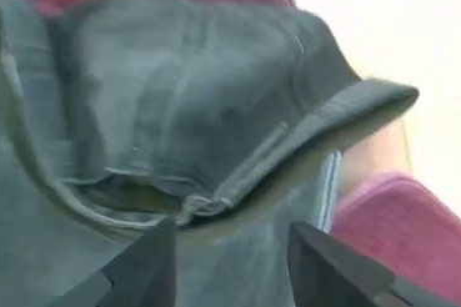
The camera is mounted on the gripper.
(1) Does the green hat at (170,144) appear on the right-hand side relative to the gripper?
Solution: No.
